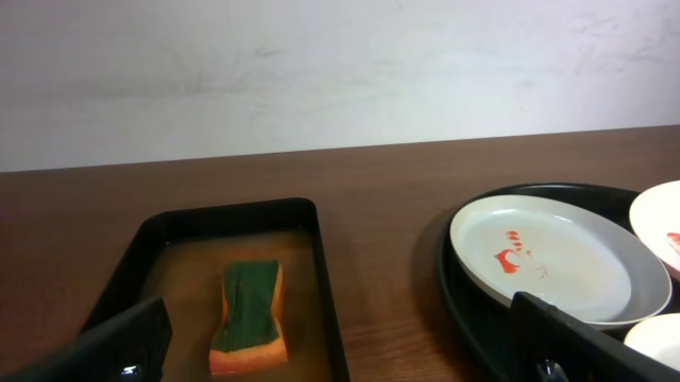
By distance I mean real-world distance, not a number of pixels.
Input: The spot at pixel [428, 362] from the spot at pixel [63, 272], distance? A rough figure will do. Say it as you would aloud.
Output: Thirty-eight centimetres.
Input: I'm wondering how far the spot at pixel [647, 280] is from the spot at pixel [98, 205]. A rough figure will do. Say it as you would aloud.
Output: Sixty-four centimetres.
Input: Depth estimate for the spot at pixel [98, 205], please. A rough figure will do. Say it as you would aloud.
Output: Forty-seven centimetres.
